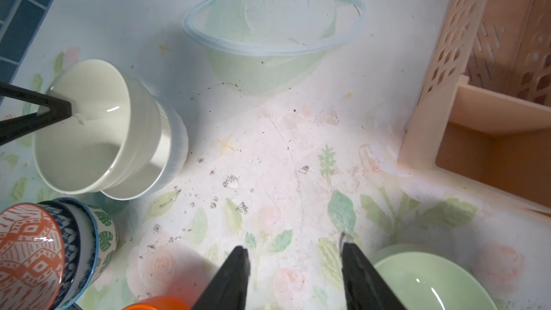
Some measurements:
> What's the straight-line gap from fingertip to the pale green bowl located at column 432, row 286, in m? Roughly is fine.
Around 0.22 m.
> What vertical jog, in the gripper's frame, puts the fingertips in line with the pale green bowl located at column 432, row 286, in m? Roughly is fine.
Down by 0.15 m.
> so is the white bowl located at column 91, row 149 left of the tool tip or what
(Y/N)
Y.
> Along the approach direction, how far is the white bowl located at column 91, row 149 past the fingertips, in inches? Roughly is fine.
Around 5 in.
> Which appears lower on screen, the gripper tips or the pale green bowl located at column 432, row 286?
The pale green bowl located at column 432, row 286.
